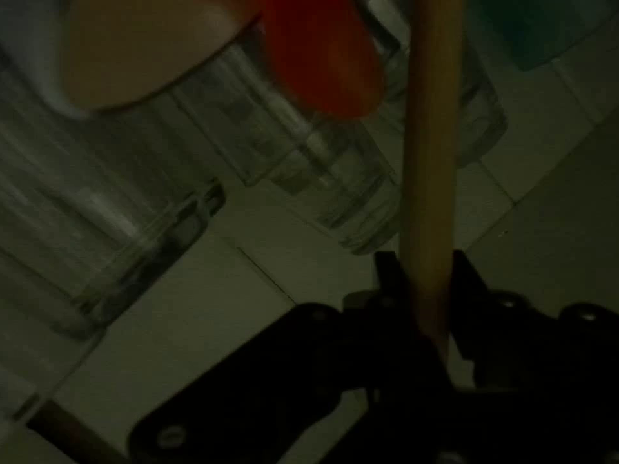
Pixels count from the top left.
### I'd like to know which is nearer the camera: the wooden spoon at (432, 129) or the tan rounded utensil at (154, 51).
tan rounded utensil

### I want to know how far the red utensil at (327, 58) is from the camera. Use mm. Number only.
128

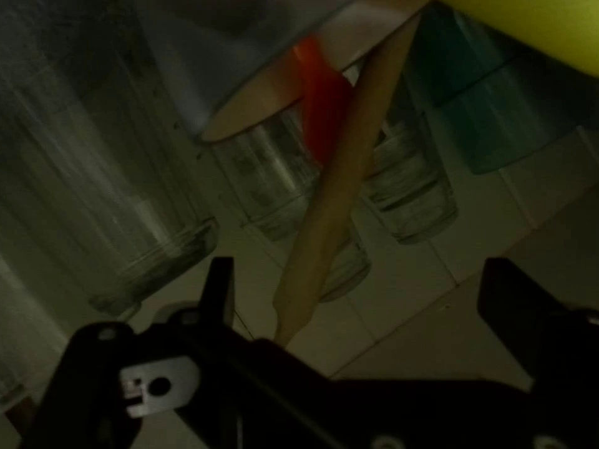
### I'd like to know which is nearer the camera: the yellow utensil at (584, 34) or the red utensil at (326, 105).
yellow utensil

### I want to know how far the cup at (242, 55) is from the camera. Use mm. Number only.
99

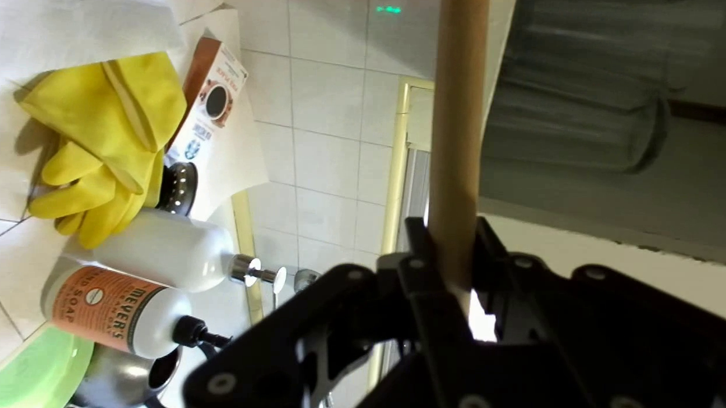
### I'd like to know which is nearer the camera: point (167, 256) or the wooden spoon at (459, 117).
wooden spoon at (459, 117)

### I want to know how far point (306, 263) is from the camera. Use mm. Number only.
852

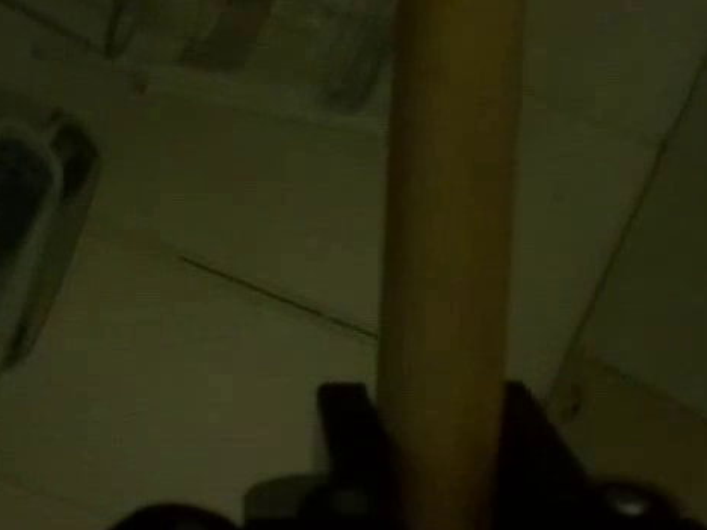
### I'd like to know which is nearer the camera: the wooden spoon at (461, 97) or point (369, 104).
wooden spoon at (461, 97)

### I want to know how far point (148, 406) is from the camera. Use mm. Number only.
314

